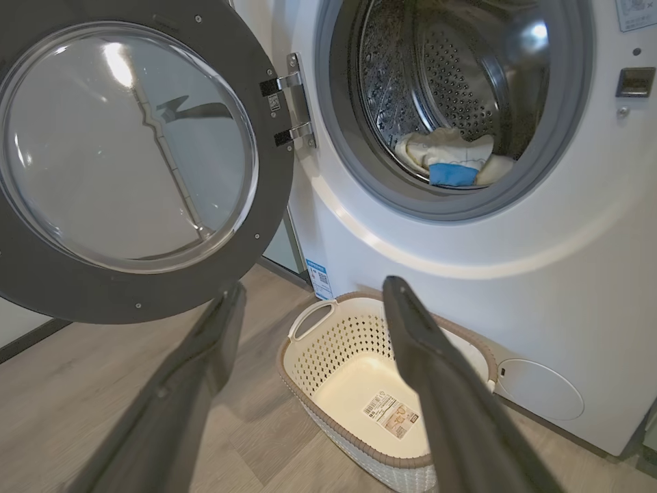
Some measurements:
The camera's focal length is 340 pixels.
Query: Tell me how far into the scene the spot at pixel (123, 146) sits, measured from the camera. Use inches. Roughly is fine. Digits only.
Result: 15
Query: Which has the larger depth value, the spot at pixel (57, 383) or the spot at pixel (320, 29)?
Result: spot at pixel (57, 383)
Query: hey which is further back, the spot at pixel (385, 401) or the spot at pixel (574, 175)
Result: spot at pixel (385, 401)
